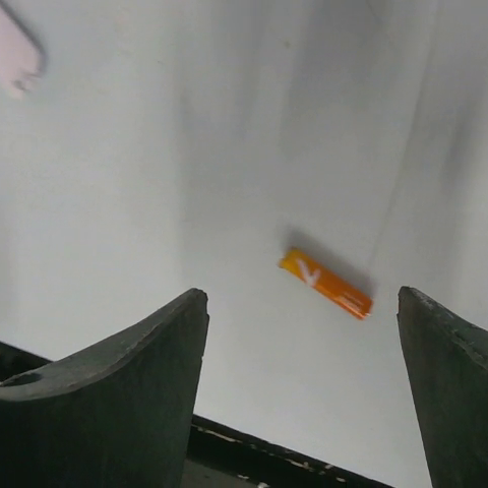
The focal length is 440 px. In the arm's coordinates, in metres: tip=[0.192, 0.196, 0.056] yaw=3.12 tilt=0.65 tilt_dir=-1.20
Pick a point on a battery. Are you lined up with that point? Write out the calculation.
Battery: at (326, 283)
Going straight down, the gripper lands at: (331, 256)
Gap right in the picture ≈ 0.000 m
Gap up in the picture ≈ -0.011 m
Picture right, in the arm's axes = (cos(yaw), sin(yaw)) = (cos(3.12), sin(3.12)) = (-1.000, 0.022)
Picture up, in the arm's axes = (-sin(yaw), cos(yaw)) = (-0.022, -1.000)
Move = gap right × picture right + gap up × picture up = 0.000 × (-1.000, 0.022) + (-0.011) × (-0.022, -1.000) = (0.000, 0.011) m
Goal = tip + move = (0.192, 0.196) + (0.000, 0.011) = (0.192, 0.207) m
Length of the move = √(0.000² + 0.011²) = 0.011 m
Lined up (within 0.02 m)? 0.011 < 0.02, so yes
